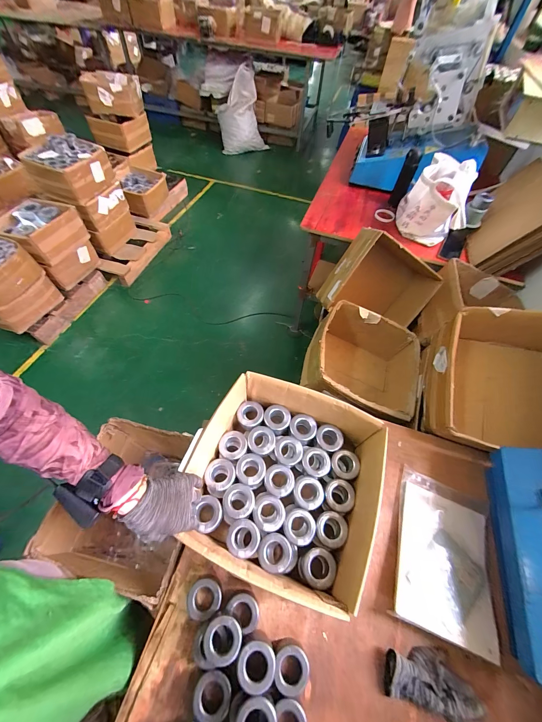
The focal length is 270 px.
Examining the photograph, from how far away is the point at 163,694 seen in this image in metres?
0.45

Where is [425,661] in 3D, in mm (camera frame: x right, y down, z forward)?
(271, 527, 474)

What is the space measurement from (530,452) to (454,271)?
70.4cm

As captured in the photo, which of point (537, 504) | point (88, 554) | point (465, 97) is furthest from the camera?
point (465, 97)

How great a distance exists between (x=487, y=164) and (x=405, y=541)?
163.4 centimetres

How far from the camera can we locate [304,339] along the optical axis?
65.97 inches

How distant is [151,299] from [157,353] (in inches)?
17.41

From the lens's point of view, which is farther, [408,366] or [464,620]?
[408,366]

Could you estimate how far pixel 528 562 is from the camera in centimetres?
45.3

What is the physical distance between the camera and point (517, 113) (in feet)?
2.77

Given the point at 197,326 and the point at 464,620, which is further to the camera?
the point at 197,326

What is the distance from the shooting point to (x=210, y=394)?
1.47 meters

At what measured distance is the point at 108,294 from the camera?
1726 millimetres

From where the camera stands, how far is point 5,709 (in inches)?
11.55

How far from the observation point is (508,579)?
467 mm

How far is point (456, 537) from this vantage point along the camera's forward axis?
1.878ft

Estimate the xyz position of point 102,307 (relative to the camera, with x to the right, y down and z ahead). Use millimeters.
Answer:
(-1046, -334, 1678)

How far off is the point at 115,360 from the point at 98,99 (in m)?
1.81

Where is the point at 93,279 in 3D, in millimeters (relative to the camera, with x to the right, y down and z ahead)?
(-1108, -507, 1687)

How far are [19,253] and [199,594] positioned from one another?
1.71m

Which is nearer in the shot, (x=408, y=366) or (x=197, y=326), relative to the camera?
(x=408, y=366)

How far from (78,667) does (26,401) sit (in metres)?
0.40

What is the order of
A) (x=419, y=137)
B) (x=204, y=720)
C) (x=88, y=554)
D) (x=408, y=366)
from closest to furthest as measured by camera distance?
1. (x=204, y=720)
2. (x=88, y=554)
3. (x=408, y=366)
4. (x=419, y=137)
